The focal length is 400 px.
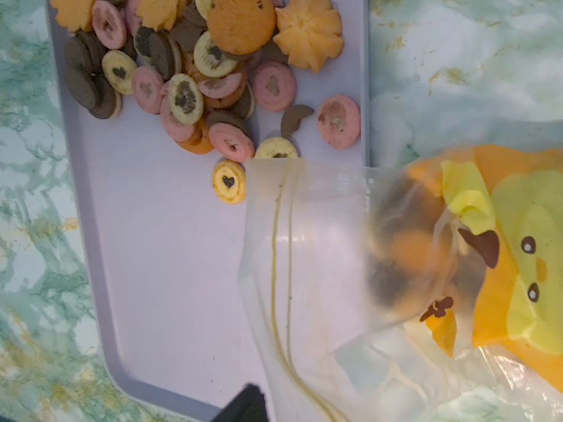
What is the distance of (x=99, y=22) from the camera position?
34.0 centimetres

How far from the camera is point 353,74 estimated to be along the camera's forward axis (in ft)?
0.77

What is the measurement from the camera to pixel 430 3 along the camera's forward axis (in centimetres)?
20.2

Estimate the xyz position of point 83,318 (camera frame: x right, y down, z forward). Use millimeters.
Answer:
(-178, 95, 475)

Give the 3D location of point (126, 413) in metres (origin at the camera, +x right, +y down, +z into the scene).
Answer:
(-0.140, 0.184, 0.476)

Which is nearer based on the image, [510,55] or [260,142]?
[510,55]

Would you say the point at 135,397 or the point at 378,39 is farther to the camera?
the point at 135,397

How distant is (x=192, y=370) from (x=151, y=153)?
0.17 metres

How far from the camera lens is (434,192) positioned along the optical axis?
18.3cm

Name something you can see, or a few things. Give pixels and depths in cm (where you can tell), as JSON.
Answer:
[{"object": "lilac tray", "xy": [170, 264], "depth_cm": 36.8}, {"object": "ziploc bag", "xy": [317, 264]}]

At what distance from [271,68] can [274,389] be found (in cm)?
17.9

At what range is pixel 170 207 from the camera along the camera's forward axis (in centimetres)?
35.3

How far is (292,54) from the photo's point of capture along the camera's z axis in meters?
0.24

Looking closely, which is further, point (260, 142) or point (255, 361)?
point (255, 361)

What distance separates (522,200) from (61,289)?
453mm

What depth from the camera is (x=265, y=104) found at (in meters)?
0.27

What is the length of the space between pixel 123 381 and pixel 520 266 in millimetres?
397

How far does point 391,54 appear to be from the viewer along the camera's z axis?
222 millimetres
